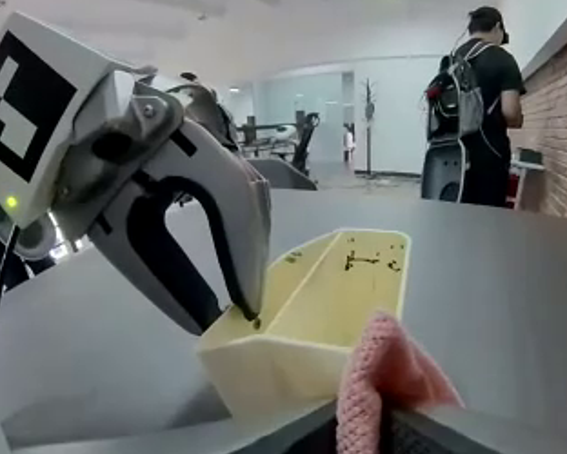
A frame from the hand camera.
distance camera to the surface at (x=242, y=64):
210.3 in.
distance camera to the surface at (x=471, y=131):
41.1 in.
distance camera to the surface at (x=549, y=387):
4.7 in.
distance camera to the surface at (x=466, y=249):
14.0 in.
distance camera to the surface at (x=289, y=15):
185.0 in.
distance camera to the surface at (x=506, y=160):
39.9 in.
